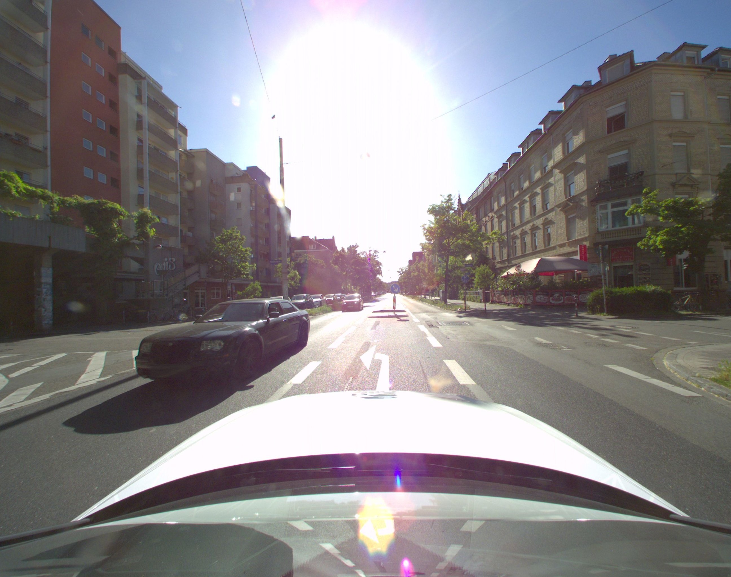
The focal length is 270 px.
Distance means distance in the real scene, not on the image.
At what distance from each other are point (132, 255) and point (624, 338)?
28630mm

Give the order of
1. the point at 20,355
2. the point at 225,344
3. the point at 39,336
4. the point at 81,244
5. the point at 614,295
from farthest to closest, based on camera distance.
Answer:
1. the point at 81,244
2. the point at 39,336
3. the point at 614,295
4. the point at 20,355
5. the point at 225,344

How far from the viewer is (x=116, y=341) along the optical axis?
1143cm

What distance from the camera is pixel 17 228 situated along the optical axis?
1452 centimetres

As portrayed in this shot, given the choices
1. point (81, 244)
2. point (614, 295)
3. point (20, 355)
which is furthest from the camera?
point (81, 244)

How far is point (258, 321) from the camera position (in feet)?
19.4

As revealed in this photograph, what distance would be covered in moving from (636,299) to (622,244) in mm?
8988

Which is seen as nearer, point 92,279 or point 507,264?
point 92,279

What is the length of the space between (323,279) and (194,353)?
5750 centimetres

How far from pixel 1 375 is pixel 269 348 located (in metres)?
6.21

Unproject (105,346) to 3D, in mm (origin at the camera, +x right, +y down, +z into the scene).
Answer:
(-9654, 2163, 9971)

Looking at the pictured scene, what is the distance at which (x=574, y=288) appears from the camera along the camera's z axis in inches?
712

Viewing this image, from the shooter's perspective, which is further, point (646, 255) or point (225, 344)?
point (646, 255)

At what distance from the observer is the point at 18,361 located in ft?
26.3

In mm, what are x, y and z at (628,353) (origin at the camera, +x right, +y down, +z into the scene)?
(5728, 1458, 6068)

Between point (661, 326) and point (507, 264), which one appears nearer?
point (661, 326)

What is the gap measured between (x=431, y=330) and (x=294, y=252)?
224 feet

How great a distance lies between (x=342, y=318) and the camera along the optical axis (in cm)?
1598

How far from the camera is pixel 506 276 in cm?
2050

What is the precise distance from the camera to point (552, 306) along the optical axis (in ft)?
59.7

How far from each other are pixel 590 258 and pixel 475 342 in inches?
765

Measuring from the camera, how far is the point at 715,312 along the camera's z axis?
13432mm

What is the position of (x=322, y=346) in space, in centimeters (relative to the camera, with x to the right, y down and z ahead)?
(-134, 165, 759)
